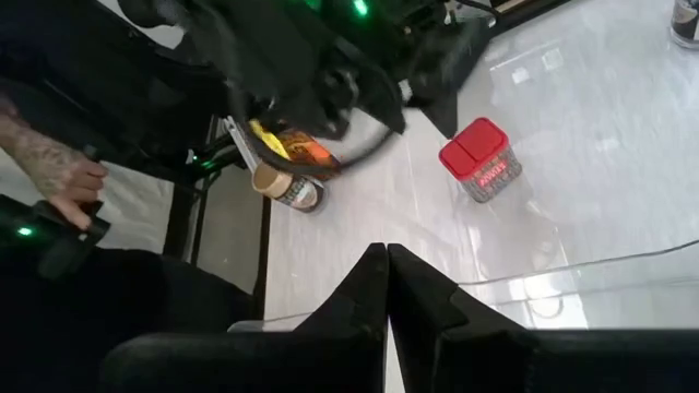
Q: Can you tell if pixel (x=523, y=98) is more than 0.24 meters away from the camera? (yes/no)
A: Yes
Q: Less than 0.3 meters between the lens and pixel (x=307, y=281)? (yes/no)
A: No
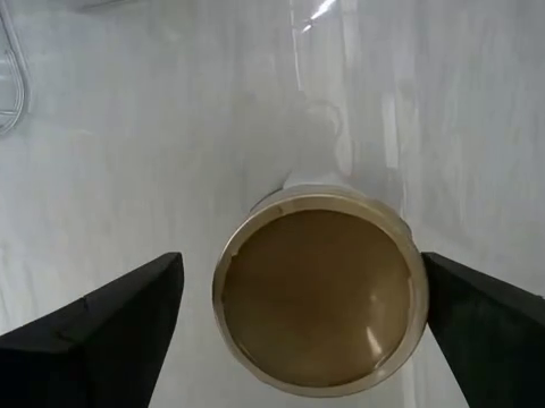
Q: Can you tell if pixel (x=273, y=90) is more than 0.1 meters away from the camera? (yes/no)
A: Yes
Q: Less than 0.3 meters between the lens and pixel (x=414, y=40)? (yes/no)
A: Yes
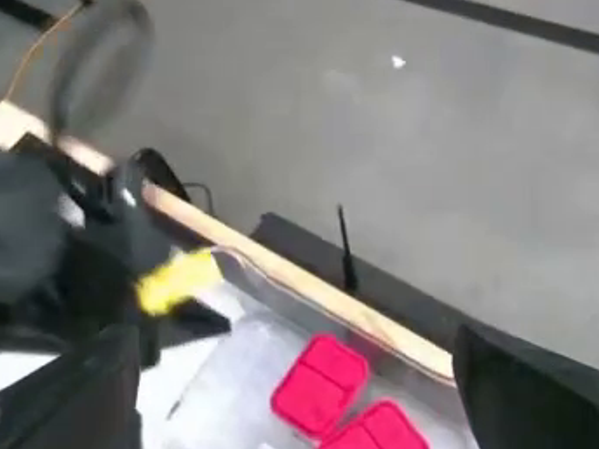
Q: Can you tell if pixel (x=378, y=357) is more than 0.3 meters away from the camera? (yes/no)
A: Yes
Q: Less than 0.94 meters between the lens and pixel (x=216, y=122)? (yes/no)
A: No
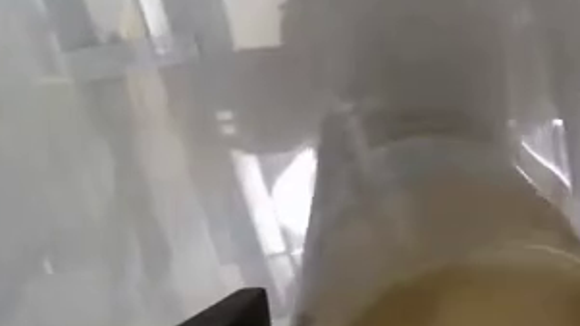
Q: Can you tell if pixel (x=35, y=303) is more than 0.3 meters away from the camera? (yes/no)
A: No
Q: Less than 0.3 meters between the lens and pixel (x=519, y=62)? (yes/no)
A: Yes
